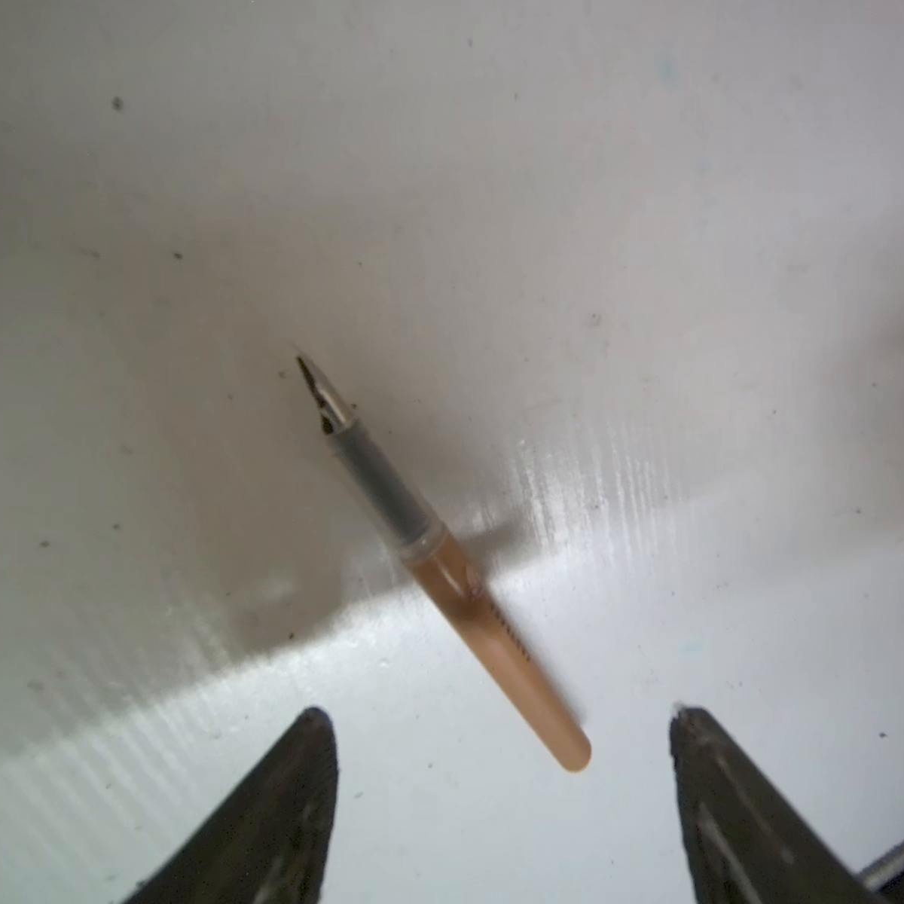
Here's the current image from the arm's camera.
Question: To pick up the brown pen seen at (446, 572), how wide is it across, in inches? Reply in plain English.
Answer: To grasp the brown pen seen at (446, 572), the gripper must open about 0.5 in.

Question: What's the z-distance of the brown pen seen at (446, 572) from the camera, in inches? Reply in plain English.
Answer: The depth of the brown pen seen at (446, 572) is 4.5 in.

